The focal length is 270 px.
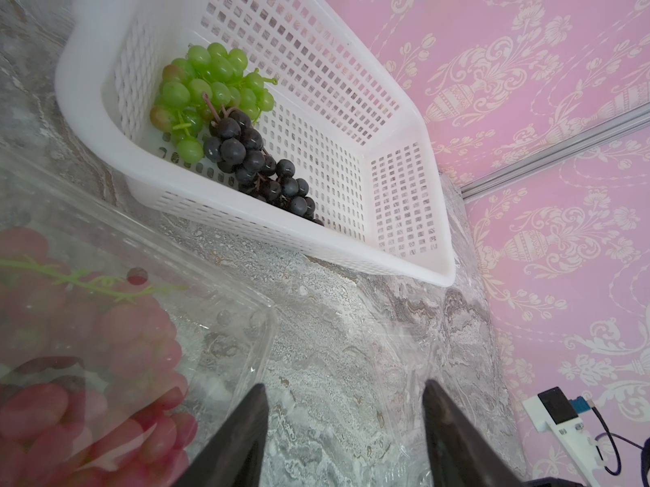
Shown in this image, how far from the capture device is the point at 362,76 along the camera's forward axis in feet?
1.140

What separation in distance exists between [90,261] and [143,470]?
0.400 feet

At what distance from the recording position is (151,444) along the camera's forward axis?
0.143 meters

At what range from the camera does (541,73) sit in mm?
499

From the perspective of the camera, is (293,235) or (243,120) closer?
(293,235)

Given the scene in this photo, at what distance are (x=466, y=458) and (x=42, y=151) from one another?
26.8 cm

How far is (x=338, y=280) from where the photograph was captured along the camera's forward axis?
33.4 cm

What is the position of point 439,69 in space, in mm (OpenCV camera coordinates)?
(221, -313, 502)

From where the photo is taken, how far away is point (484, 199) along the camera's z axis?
79.8 cm

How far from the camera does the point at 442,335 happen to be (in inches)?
18.17

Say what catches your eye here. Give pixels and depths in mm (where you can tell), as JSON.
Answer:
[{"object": "bare marble table", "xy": [340, 337], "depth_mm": 307}, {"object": "red grapes", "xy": [86, 380]}, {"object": "clear container", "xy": [216, 276]}]

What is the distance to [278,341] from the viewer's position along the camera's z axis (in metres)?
0.257

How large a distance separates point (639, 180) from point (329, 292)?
2.459 feet

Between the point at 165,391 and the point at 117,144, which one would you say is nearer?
the point at 117,144

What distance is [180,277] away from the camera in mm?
220

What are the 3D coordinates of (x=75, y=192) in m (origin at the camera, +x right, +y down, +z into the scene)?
(-0.163, -0.031, 0.194)

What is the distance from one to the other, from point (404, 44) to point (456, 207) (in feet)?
1.305

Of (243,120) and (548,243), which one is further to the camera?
(548,243)
